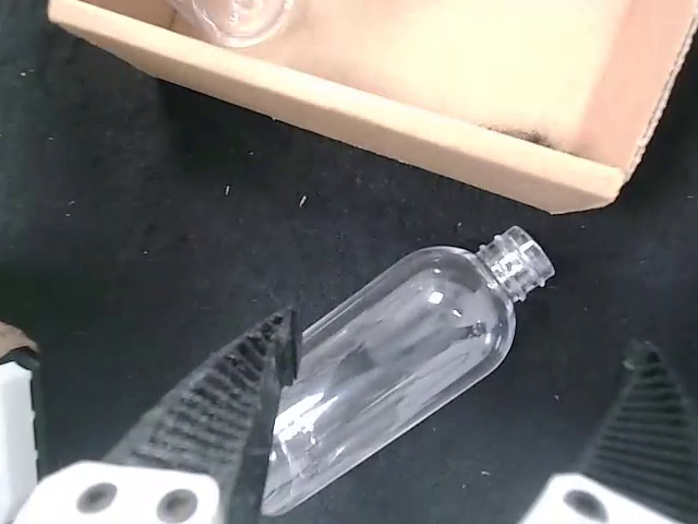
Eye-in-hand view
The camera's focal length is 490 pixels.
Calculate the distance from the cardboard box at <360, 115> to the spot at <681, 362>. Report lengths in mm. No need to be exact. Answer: 127 mm
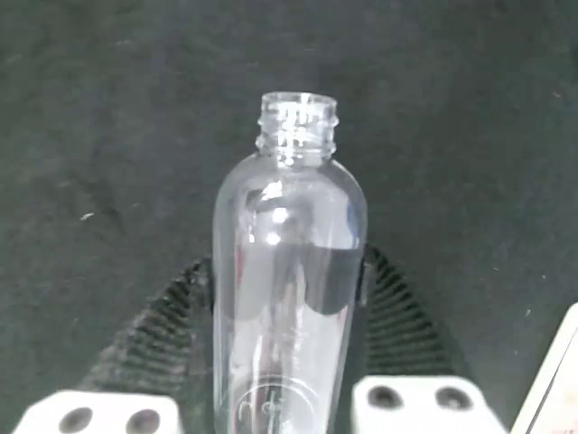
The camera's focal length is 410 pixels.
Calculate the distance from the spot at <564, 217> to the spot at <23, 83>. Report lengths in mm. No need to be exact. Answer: 198 mm
